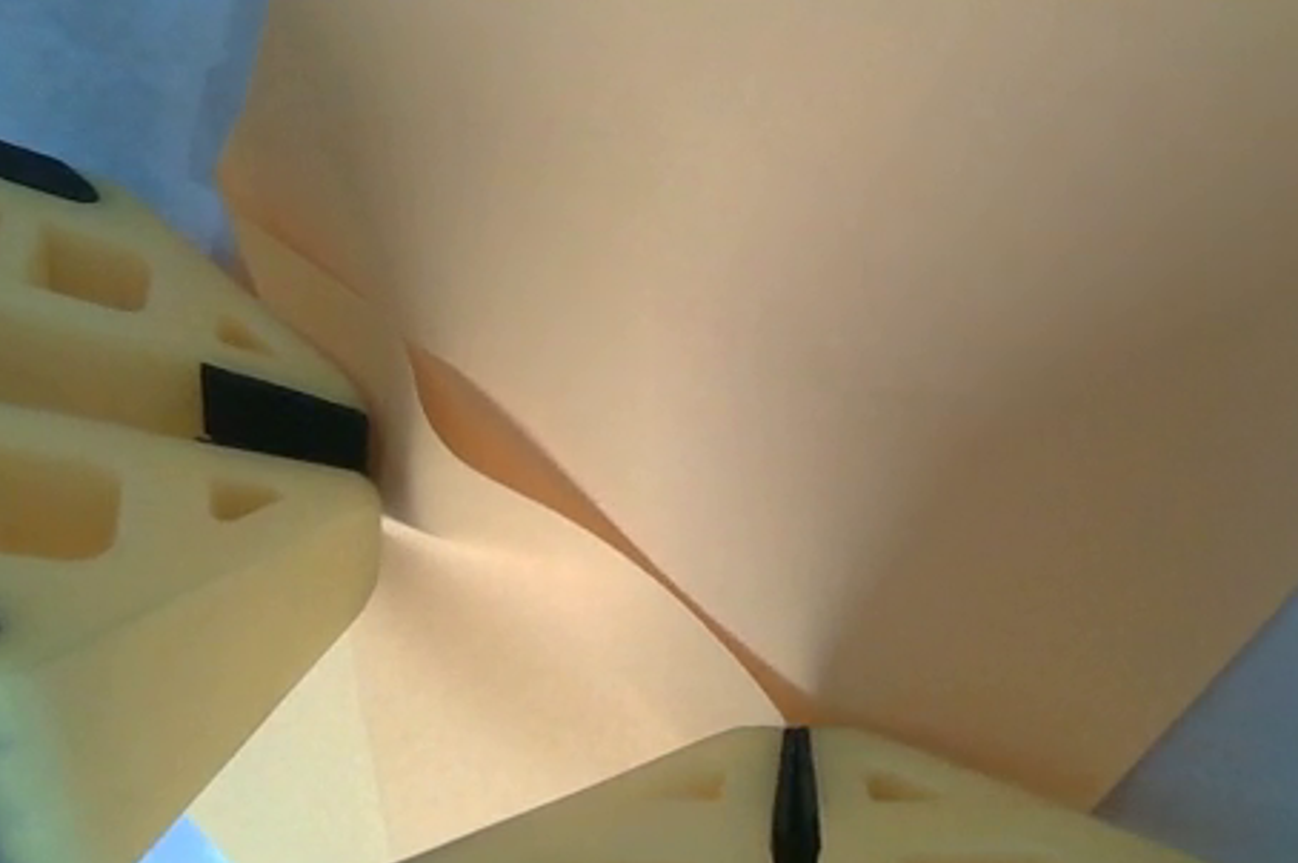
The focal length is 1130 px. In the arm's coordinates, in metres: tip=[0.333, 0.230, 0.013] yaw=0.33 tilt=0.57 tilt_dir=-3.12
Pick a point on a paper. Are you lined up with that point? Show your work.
Paper: at (944, 144)
Going straight down, the gripper lands at: (825, 758)
Offset right in the picture ≈ 0.010 m
Offset up in the picture ≈ 0.053 m
Picture right, in the arm's axes = (cos(yaw), sin(yaw)) = (cos(0.33), sin(0.33)) = (0.946, 0.324)
Picture up, in the arm's axes = (-sin(yaw), cos(yaw)) = (-0.324, 0.946)
Move = offset right * picture right + offset up * picture up = 0.010 * (0.946, 0.324) + 0.053 * (-0.324, 0.946) = (-0.008, 0.053) m
New position = tip + move = (0.333, 0.230) + (-0.008, 0.053) = (0.325, 0.283) m
Length of the move = sqrt((-0.008)^2 + 0.053^2) = 0.054 m
Lined up (within 0.02 m)? 0.054 >= 0.02, so no
